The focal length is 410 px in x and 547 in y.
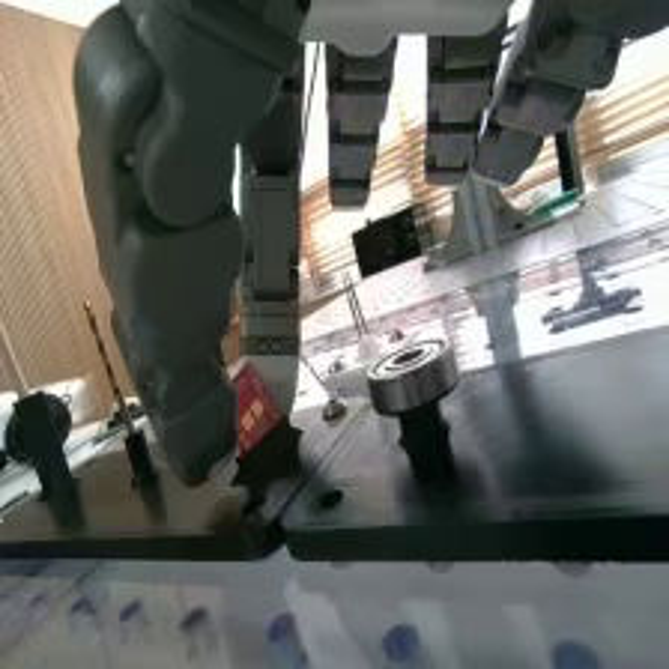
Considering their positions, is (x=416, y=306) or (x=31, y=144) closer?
(x=416, y=306)

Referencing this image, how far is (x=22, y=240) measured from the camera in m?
2.325

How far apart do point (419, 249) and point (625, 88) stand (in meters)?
1.204

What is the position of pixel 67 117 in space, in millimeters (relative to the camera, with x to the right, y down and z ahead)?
(-1803, -1079, 2694)

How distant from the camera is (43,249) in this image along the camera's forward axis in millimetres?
2411

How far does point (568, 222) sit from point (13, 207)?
2.867 metres

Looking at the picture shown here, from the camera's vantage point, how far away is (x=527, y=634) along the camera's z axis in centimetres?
6.0

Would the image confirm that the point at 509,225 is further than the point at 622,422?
Yes

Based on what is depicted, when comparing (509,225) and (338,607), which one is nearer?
(338,607)

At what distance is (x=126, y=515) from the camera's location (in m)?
0.143

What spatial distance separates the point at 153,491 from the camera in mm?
153

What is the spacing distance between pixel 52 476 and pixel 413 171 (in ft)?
8.626

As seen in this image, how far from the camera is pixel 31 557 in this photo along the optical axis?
6.43 inches

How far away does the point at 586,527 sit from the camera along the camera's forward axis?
65 mm

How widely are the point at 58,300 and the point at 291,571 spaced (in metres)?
2.882

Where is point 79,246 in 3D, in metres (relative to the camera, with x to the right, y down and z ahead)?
(-1.665, -0.421, 2.605)

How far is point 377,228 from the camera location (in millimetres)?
2623
